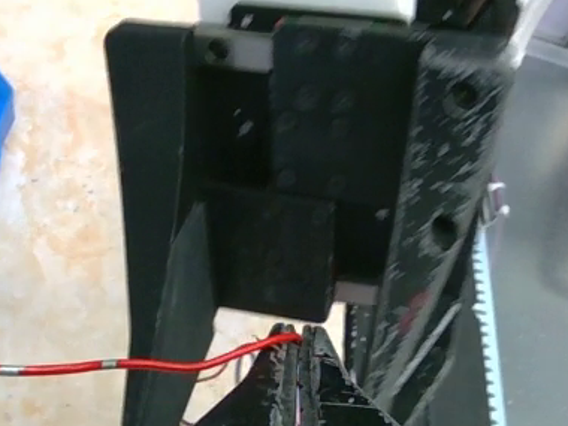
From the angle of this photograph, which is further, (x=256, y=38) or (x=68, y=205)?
(x=68, y=205)

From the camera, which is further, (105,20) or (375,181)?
(105,20)

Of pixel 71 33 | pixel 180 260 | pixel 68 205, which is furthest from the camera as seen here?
pixel 71 33

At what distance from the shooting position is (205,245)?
194mm

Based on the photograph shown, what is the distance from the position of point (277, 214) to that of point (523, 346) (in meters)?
0.422

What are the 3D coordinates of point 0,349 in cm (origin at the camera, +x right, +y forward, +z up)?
(-18.7, 42.4, -9.0)

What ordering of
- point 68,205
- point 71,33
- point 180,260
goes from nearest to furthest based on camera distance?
point 180,260, point 68,205, point 71,33

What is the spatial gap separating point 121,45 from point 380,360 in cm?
10.2

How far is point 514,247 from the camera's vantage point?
1.993 feet

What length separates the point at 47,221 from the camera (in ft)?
1.608

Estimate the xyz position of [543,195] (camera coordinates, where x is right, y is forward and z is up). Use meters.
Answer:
(0.268, 0.662, 0.018)

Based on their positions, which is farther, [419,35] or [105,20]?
[105,20]

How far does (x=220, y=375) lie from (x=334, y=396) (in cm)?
37.2

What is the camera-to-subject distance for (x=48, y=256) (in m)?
0.473

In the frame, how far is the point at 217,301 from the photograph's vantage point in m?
0.214

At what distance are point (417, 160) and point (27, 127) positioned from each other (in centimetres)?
45.4

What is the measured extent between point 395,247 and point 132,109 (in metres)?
0.076

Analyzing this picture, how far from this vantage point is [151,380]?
6.37 inches

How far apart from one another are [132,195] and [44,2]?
532 millimetres

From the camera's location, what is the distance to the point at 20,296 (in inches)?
17.66

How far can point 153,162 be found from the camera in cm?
16.9

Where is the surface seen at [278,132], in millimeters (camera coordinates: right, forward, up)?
(-1, 177, 21)

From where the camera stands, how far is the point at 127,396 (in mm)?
161
